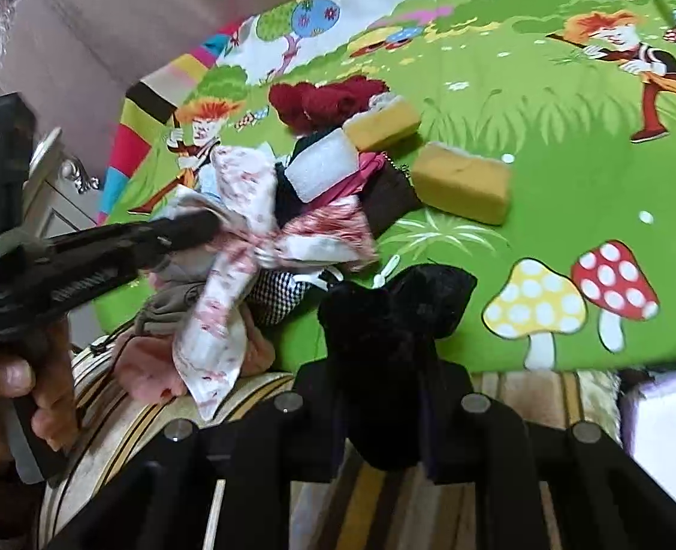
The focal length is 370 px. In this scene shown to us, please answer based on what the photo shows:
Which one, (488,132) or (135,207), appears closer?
(488,132)

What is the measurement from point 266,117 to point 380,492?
476 mm

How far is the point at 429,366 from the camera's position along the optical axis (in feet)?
0.300

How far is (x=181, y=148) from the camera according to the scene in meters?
0.524

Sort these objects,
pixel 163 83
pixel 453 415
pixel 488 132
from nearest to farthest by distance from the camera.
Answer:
pixel 453 415
pixel 488 132
pixel 163 83

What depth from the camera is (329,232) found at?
0.242 m

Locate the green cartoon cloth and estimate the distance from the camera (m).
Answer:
(619, 174), 0.206 m

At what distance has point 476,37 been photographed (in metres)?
0.366

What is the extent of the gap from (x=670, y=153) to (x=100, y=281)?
14.67 inches

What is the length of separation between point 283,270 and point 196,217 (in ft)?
0.230

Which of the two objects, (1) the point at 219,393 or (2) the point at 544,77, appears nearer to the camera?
(1) the point at 219,393

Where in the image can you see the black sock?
[397, 306]

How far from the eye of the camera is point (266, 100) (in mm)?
510

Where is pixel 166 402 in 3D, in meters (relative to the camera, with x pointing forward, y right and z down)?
(0.216, -0.115, 0.086)

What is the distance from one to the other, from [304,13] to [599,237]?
645mm

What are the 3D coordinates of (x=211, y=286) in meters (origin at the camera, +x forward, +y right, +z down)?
(0.222, -0.079, 0.008)

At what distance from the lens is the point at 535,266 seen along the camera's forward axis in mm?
213

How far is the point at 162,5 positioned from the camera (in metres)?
0.524

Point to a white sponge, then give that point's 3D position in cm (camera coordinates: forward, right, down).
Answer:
(319, 165), at (24.2, -1.3, -7.3)

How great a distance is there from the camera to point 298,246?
238mm
